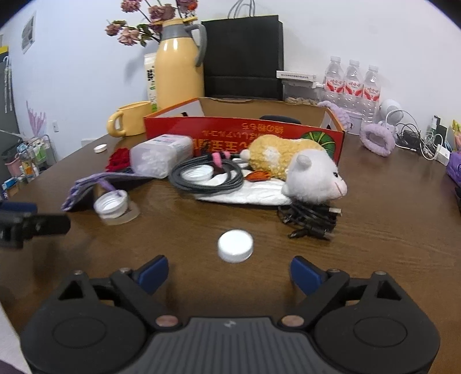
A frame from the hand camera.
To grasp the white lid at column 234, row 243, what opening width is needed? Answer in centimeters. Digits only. 2.9
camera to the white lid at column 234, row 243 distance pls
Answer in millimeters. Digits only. 180
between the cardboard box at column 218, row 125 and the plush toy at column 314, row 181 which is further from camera cardboard box
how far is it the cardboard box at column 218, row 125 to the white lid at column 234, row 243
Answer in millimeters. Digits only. 197
